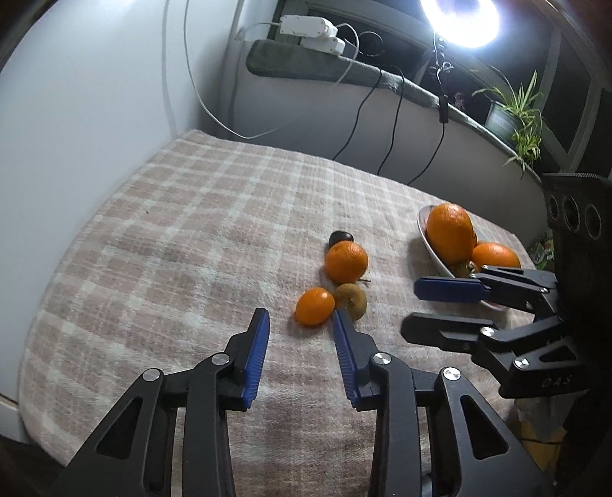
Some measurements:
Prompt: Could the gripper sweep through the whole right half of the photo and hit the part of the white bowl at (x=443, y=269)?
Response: yes

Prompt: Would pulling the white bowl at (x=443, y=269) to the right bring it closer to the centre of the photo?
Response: no

